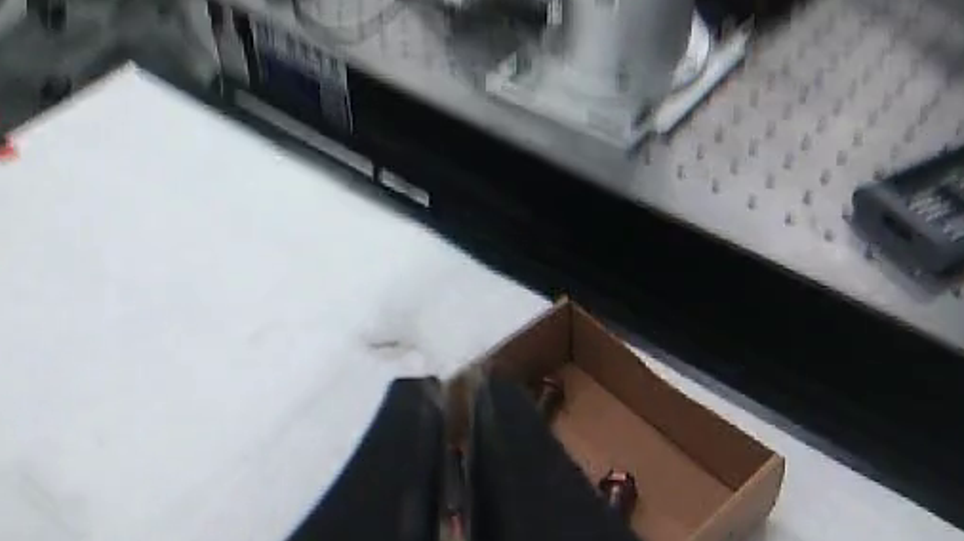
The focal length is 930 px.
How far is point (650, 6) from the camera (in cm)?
64.6
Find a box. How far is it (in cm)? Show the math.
Position in the image: (709, 480)
Edges: (488, 355), (738, 540)
Span in pixels = √((738 - 488)² + (540 - 355)²) = 311 px
True span ≈ 16.9 cm
Depth = focal length · true span / span in pixels = 930 · 16.9 / 311 = 50.5 cm
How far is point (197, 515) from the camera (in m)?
0.535
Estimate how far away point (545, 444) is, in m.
0.098
